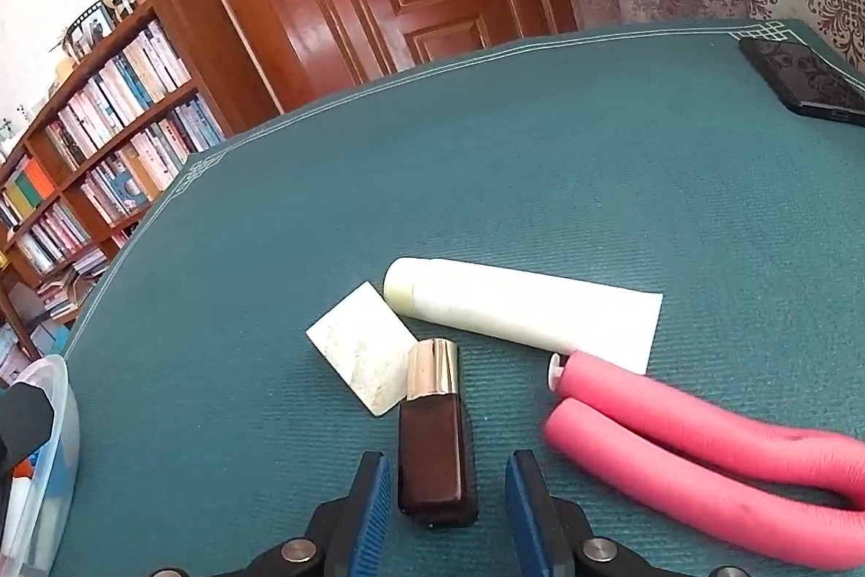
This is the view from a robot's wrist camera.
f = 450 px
The cream tube is at a depth of 5.6 inches.
Edge to edge, the cream tube spans 1.0 inches.
